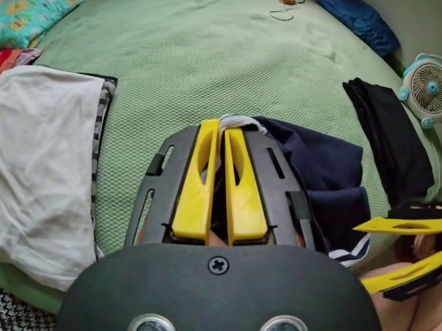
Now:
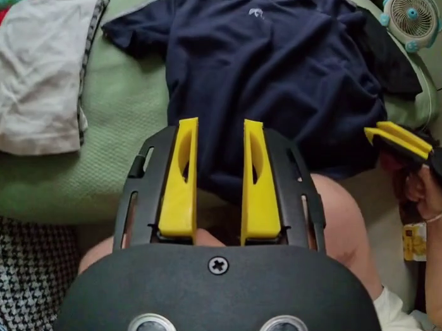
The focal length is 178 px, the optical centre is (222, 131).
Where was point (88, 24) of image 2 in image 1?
[92, 134]
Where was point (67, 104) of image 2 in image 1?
[84, 252]
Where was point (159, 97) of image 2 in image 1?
hidden
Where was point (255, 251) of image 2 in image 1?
on the gripper
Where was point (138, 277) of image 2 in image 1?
on the gripper
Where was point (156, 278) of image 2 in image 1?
on the gripper
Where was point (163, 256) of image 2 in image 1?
on the gripper
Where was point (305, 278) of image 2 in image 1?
on the gripper
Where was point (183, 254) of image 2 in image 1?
on the gripper
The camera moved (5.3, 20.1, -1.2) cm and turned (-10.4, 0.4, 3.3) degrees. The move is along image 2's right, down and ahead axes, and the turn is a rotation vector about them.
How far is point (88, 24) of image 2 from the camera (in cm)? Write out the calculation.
Same point in image 1: (92, 134)
Lens distortion: too large to triangulate
Depth ~ 27.7 cm
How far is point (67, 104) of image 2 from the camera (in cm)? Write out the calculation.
Same point in image 1: (84, 252)
Lens distortion: too large to triangulate
Depth ~ 22.2 cm
